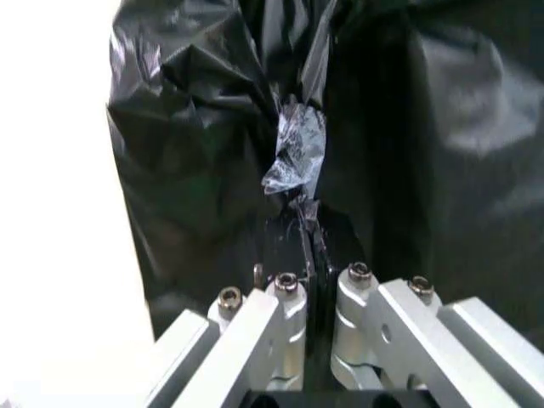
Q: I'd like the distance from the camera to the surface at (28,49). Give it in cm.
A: 27.4 cm.
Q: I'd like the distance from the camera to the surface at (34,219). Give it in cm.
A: 31.7 cm.
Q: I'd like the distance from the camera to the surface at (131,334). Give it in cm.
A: 28.4 cm.
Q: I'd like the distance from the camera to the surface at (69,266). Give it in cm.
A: 30.4 cm.
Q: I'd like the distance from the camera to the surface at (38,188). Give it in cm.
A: 30.5 cm.
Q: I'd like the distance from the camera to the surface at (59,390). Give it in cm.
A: 33.9 cm.
